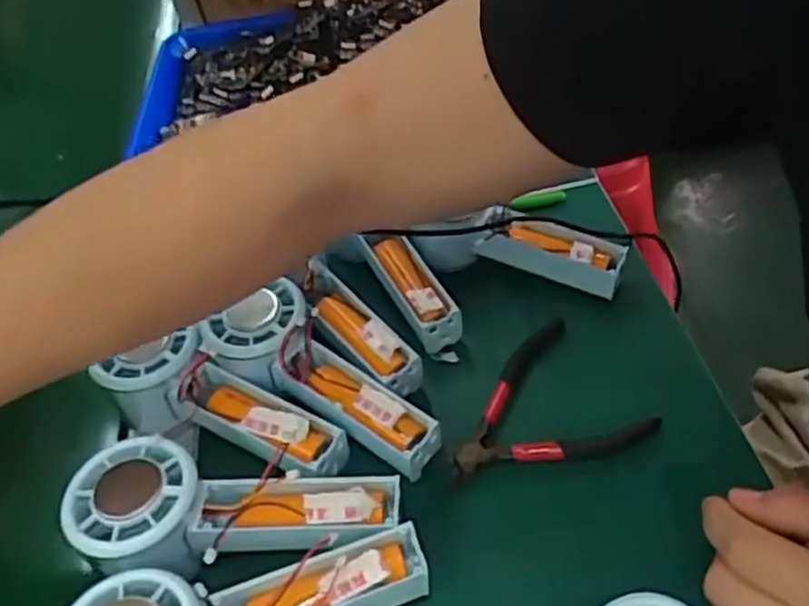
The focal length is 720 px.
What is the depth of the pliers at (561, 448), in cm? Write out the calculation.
Edges: (453, 464), (660, 419)
Physical size across the view ≈ 11.9 cm
Size in the image = sqrt((660 - 453)^2 + (464 - 419)^2) = 212 px
Distance = focal length * physical size / size in the image = 720 * 11.9 / 212 = 40.4 cm
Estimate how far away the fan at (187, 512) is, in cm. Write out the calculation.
Edges: (61, 502), (399, 519)
Physical size across the view ≈ 16.1 cm
Size in the image = sqrt((399 - 61)^2 + (519 - 502)^2) = 338 px
Distance = focal length * physical size / size in the image = 720 * 16.1 / 338 = 34.3 cm
